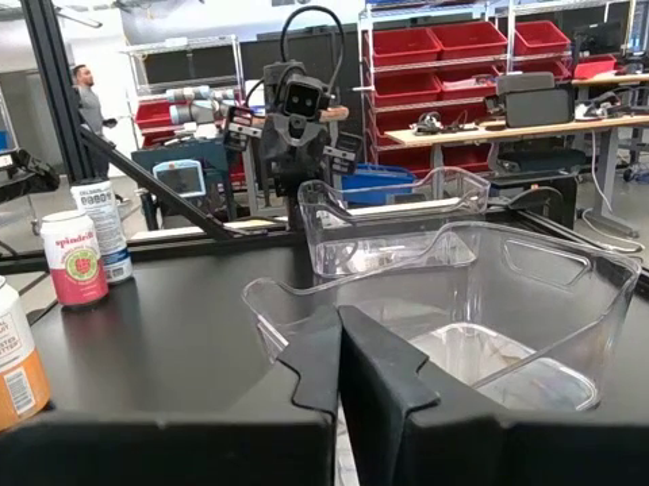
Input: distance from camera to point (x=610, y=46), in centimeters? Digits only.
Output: 342
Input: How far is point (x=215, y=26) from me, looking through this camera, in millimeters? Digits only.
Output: 3558
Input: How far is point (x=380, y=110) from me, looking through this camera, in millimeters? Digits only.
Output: 3197
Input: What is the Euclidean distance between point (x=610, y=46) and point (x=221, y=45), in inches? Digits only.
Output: 116
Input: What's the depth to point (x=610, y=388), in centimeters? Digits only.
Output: 36
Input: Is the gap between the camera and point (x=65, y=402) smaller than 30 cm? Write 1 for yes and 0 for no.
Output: 0
